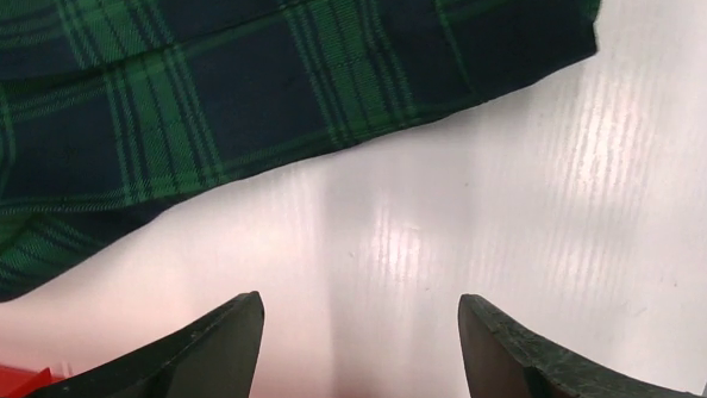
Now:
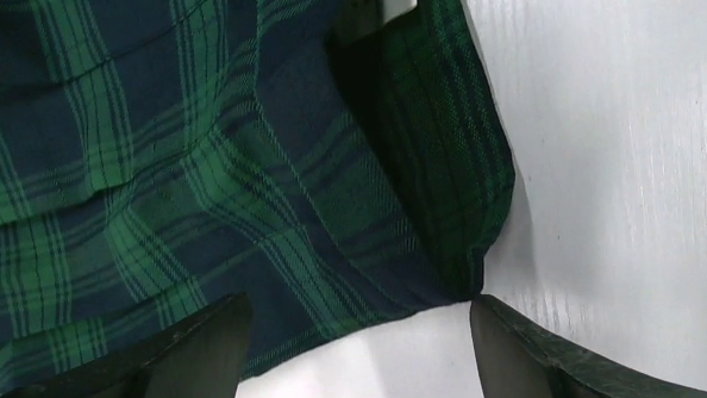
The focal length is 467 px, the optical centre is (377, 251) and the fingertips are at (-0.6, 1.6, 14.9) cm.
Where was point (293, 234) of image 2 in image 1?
out of view
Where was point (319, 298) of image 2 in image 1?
[349, 88]
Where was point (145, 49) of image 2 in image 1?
out of view
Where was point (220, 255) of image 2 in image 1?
[227, 20]
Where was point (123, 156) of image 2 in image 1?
out of view
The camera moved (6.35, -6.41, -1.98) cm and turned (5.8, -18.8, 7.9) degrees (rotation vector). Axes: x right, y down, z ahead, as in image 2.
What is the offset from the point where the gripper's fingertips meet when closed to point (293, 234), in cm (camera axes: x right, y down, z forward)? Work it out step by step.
Match in image 1: out of view, so can't triangulate
Estimated depth ≈ 18.0 cm
Right of the camera = (x - centre x) × depth / focal length = (293 - 377) × 18.0 / 467 = -3.2 cm
Down from the camera = (y - centre y) × depth / focal length = (234 - 251) × 18.0 / 467 = -0.7 cm
From the fingertips = (right, down, depth) - fingertips = (-3.2, -0.7, 18.0) - (-0.6, 1.6, 14.9) = (-2.6, -2.3, 3.1) cm
If I closed now, would that point be between the fingertips? no
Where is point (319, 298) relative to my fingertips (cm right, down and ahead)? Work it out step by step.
Match in image 1: (349, 88)
Lens distortion: small
Corrected for the turn = (349, 88) rotated by (-5.8, 18.8, -7.9) degrees = (484, 131)
Shift in y = 131 - 298 = -167 px
Pixels from centre = 131 - 251 = -120 px
Depth = (focal length × move down - pixels from centre × move ahead) / shift = (467 × (-6.41) - (-120) × (-1.98)) / (-167) = (-2993.47 - 237.6) / (-167) = -3231.07 / (-167) = 19.3 cm
Right of the camera = (x - centre x) × depth / focal length = (319 - 377) × 19.3 / 467 = -2.4 cm
Down from the camera = (y - centre y) × depth / focal length = (298 - 251) × 19.3 / 467 = 1.9 cm
From the fingertips = (right, down, depth) - fingertips = (-2.4, 1.9, 19.3) - (-0.6, 1.6, 14.9) = (-1.8, 0.3, 4.4) cm
If I closed now, would that point be between the fingertips? no
